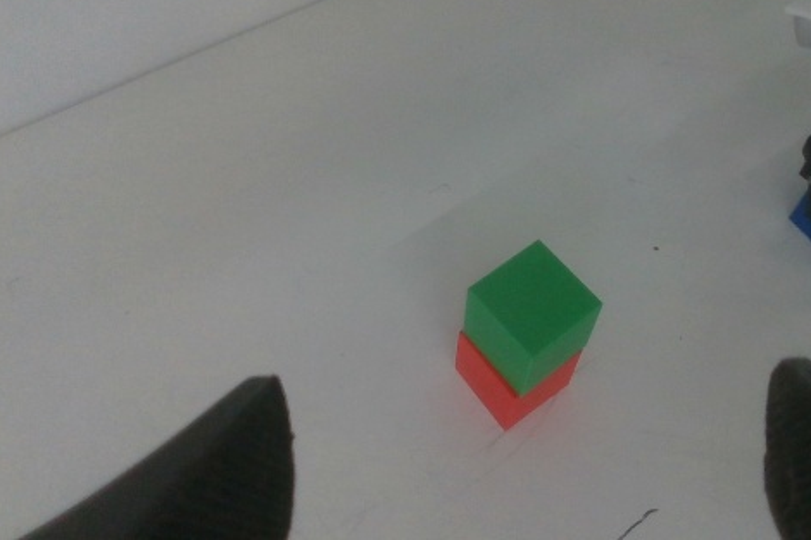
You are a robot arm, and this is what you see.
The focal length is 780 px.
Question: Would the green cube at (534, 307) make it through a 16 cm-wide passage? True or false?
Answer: True

